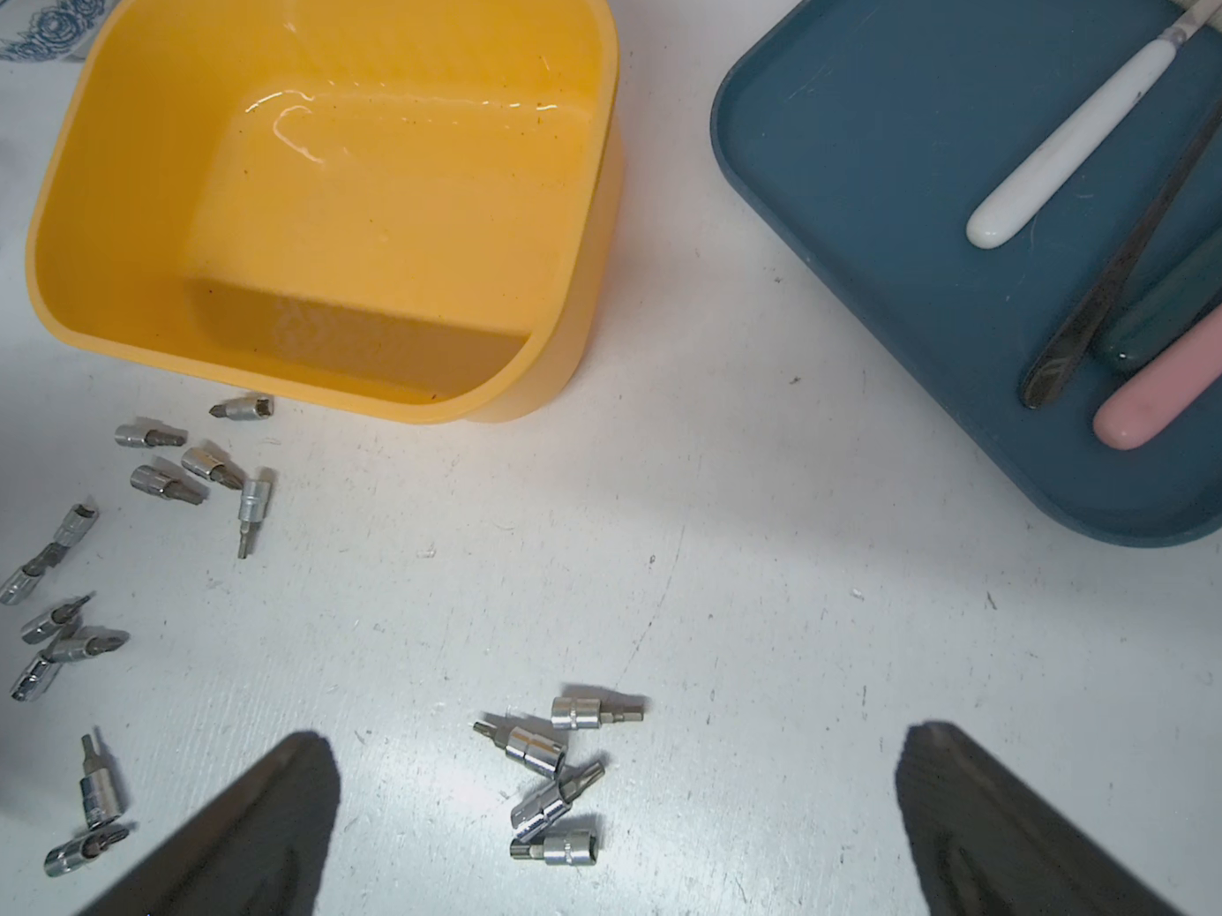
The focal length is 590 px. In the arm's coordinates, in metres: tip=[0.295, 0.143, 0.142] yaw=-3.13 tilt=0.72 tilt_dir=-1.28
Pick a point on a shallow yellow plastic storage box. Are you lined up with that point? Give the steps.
Shallow yellow plastic storage box: at (327, 207)
Where the gripper would land if lowered vertically: (657, 631)
Error right in the picture ~ -0.153 m
Error up in the picture ~ 0.179 m
Picture right, in the arm's axes = (cos(yaw), sin(yaw)) = (cos(-3.13), sin(-3.13)) = (-1.000, -0.012)
Picture up, in the arm's axes = (-sin(yaw), cos(yaw)) = (0.012, -1.000)
Move = error right * picture right + error up * picture up = -0.153 * (-1.000, -0.012) + 0.179 * (0.012, -1.000) = (0.155, -0.177) m
Target = tip + move = (0.295, 0.143) + (0.155, -0.177) = (0.450, -0.034) m
Distance to move = sqrt(0.155**2 + (-0.177)**2) = 0.235 m
Lined up (within 0.02 m)? 0.235 >= 0.02, so no
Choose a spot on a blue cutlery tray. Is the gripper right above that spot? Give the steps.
Blue cutlery tray: at (945, 49)
Where the gripper would land if lowered vertically: (657, 631)
Error right in the picture ~ 0.120 m
Error up in the picture ~ 0.210 m
Picture right, in the arm's axes = (cos(yaw), sin(yaw)) = (cos(-3.13), sin(-3.13)) = (-1.000, -0.012)
Picture up, in the arm's axes = (-sin(yaw), cos(yaw)) = (0.012, -1.000)
Move = error right * picture right + error up * picture up = 0.120 * (-1.000, -0.012) + 0.210 * (0.012, -1.000) = (-0.117, -0.211) m
Target = tip + move = (0.295, 0.143) + (-0.117, -0.211) = (0.178, -0.068) m
Distance to move = sqrt((-0.117)**2 + (-0.211)**2) = 0.241 m
Lined up (within 0.02 m)? 0.241 >= 0.02, so no
